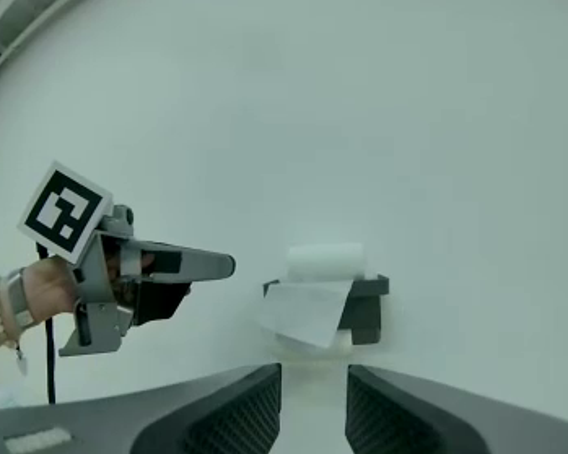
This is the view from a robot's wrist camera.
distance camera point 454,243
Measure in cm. 34.2 cm.
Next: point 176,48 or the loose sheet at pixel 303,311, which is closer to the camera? The loose sheet at pixel 303,311.
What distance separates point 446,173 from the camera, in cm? 36.1 cm.
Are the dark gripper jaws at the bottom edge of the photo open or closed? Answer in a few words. Open, with a gap between them.
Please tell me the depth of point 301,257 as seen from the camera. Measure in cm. 33.3 cm.
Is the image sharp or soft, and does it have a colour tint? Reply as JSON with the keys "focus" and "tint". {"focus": "soft", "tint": "greenish"}
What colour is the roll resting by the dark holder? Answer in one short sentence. The roll is white.
